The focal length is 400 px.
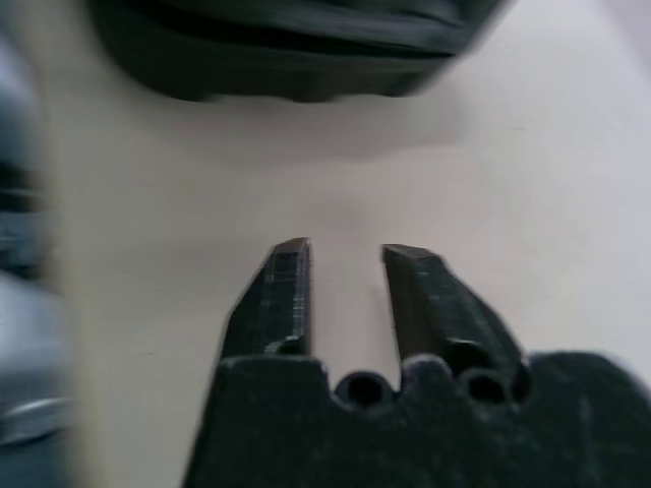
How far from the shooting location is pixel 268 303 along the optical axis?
7.2cm

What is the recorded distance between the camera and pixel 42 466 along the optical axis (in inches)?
3.92

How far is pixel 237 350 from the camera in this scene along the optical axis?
64 mm

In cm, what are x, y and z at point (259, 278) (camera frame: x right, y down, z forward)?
(-1.2, 0.7, 7.9)

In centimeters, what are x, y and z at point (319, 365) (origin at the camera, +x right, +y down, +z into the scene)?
(0.0, 1.9, 6.1)

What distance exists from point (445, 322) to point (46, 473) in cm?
10.5

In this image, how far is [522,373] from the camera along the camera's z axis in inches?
2.44

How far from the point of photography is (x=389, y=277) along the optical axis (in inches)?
3.79

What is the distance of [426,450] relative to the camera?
0.163ft

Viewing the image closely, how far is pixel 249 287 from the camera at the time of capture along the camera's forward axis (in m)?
0.077

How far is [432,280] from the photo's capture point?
79 millimetres

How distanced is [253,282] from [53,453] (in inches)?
2.95

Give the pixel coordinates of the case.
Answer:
(295,51)

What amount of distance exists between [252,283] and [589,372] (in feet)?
0.191

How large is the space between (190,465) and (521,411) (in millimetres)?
44
